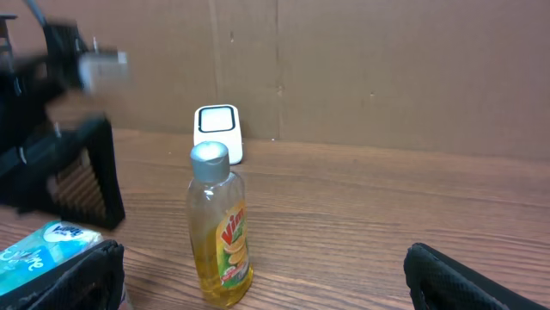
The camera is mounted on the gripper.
Prompt: Determine if the end effector, advanced 3 in along its pointing direction, would still be short of the bottle. (yes/no)
Response: Yes

